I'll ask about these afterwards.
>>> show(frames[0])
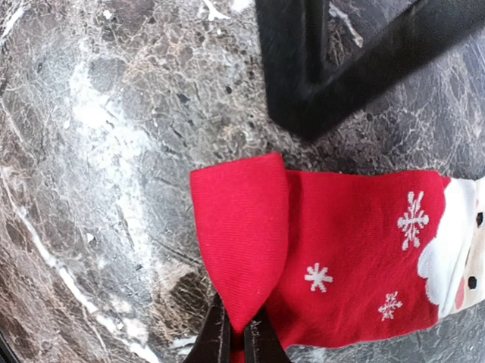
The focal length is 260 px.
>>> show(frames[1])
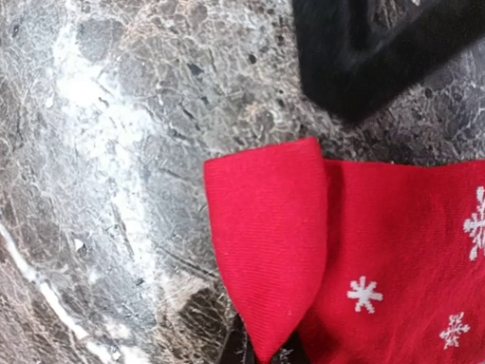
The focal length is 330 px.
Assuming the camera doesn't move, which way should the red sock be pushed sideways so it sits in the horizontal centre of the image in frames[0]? left
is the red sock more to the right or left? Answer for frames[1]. right
